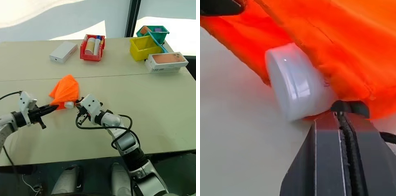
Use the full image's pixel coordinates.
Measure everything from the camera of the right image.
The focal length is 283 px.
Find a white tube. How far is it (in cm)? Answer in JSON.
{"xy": [293, 85], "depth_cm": 13.3}
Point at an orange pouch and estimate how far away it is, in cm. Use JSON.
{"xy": [370, 35], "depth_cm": 14.7}
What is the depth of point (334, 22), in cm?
14.0
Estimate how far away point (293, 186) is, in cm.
6.3
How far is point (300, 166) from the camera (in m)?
0.07
